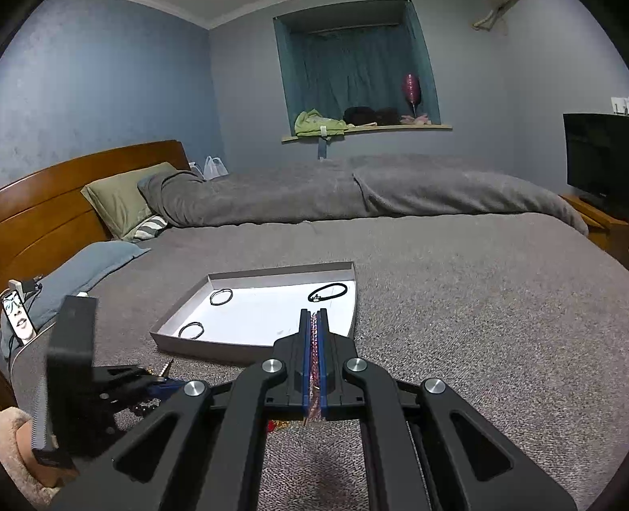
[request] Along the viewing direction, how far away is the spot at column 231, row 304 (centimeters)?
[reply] I'd say 40.8 centimeters.
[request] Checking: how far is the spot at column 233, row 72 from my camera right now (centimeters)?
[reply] Maybe 194.0 centimeters.
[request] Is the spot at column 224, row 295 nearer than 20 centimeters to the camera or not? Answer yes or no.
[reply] no
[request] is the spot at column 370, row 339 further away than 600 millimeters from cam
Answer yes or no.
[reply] no
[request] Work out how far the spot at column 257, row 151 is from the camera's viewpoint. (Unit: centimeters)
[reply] Its depth is about 228.5 centimeters.
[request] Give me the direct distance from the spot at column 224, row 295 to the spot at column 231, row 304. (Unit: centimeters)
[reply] Approximately 3.9 centimeters.
